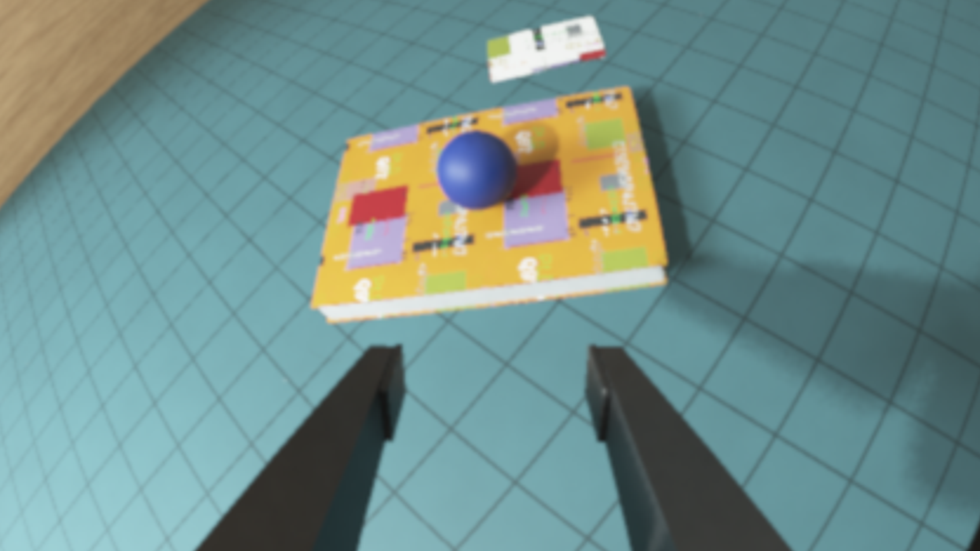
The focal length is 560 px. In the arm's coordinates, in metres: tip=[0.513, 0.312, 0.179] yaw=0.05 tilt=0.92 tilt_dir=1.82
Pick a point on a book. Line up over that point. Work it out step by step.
Book: pixel (512, 246)
Spot straight below the gripper: (555, 453)
Offset right in the picture ≈ -0.014 m
Offset up in the picture ≈ 0.104 m
Picture right, in the arm's axes = (cos(yaw), sin(yaw)) = (cos(0.05), sin(0.05)) = (0.999, 0.050)
Picture up, in the arm's axes = (-sin(yaw), cos(yaw)) = (-0.050, 0.999)
Move = offset right * picture right + offset up * picture up = -0.014 * (0.999, 0.050) + 0.104 * (-0.050, 0.999) = (-0.019, 0.103) m
Goal = tip + move = (0.513, 0.312) + (-0.019, 0.103) = (0.494, 0.415) m
Length of the move = sqrt((-0.019)^2 + 0.103^2) = 0.105 m
Lined up already (within 0.02 m)? 0.105 >= 0.02, so no
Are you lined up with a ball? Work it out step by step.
Ball: pixel (477, 170)
Spot straight below the gripper: (555, 453)
Offset right in the picture ≈ -0.023 m
Offset up in the picture ≈ 0.126 m
Picture right, in the arm's axes = (cos(yaw), sin(yaw)) = (cos(0.05), sin(0.05)) = (0.999, 0.050)
Picture up, in the arm's axes = (-sin(yaw), cos(yaw)) = (-0.050, 0.999)
Move = offset right * picture right + offset up * picture up = -0.023 * (0.999, 0.050) + 0.126 * (-0.050, 0.999) = (-0.029, 0.125) m
Goal = tip + move = (0.513, 0.312) + (-0.029, 0.125) = (0.484, 0.437) m
Length of the move = sqrt((-0.029)^2 + 0.125^2) = 0.128 m
Lined up (within 0.02 m)? 0.128 >= 0.02, so no
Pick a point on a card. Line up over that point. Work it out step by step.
Card: pixel (545, 48)
Spot straight below the gripper: (555, 453)
Offset right in the picture ≈ 0.012 m
Offset up in the picture ≈ 0.291 m
Picture right, in the arm's axes = (cos(yaw), sin(yaw)) = (cos(0.05), sin(0.05)) = (0.999, 0.050)
Picture up, in the arm's axes = (-sin(yaw), cos(yaw)) = (-0.050, 0.999)
Move = offset right * picture right + offset up * picture up = 0.012 * (0.999, 0.050) + 0.291 * (-0.050, 0.999) = (-0.003, 0.291) m
Goal = tip + move = (0.513, 0.312) + (-0.003, 0.291) = (0.510, 0.603) m
Length of the move = sqrt((-0.003)^2 + 0.291^2) = 0.291 m
Lined up already (within 0.02 m)? 0.291 >= 0.02, so no
